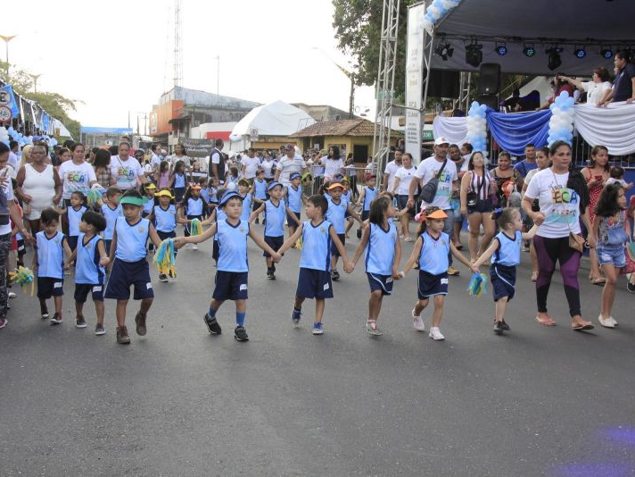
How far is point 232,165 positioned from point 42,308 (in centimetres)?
1541

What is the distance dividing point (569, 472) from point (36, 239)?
5.98 m

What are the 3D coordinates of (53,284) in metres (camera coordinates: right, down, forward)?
(-2.77, 0.48, 7.73)

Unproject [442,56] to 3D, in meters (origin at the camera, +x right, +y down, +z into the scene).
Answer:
(3.34, -4.84, 19.59)

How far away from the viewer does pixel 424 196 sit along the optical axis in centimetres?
1126

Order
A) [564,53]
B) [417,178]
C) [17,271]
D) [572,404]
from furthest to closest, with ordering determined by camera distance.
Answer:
[564,53] → [417,178] → [17,271] → [572,404]

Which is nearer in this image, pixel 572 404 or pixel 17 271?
pixel 572 404

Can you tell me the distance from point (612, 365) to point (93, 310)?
17.9ft

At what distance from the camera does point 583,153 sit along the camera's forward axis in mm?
14277

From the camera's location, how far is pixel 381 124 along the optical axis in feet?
66.8

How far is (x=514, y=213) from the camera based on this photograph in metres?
7.69

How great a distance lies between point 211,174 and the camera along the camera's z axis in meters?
17.7

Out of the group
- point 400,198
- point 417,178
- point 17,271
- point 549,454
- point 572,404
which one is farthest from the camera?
point 400,198

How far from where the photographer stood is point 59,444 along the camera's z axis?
443 centimetres

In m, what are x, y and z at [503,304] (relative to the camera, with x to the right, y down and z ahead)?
(1.92, 0.68, 7.57)

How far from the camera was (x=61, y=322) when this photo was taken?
7655 millimetres

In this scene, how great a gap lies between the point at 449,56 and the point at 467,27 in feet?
5.25

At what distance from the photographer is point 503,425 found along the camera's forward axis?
484 centimetres

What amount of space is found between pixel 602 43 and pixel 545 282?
14.6 metres

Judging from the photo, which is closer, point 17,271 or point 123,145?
point 17,271

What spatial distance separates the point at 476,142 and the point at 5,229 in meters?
12.0

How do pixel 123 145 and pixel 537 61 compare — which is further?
pixel 537 61

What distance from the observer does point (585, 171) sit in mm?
10616
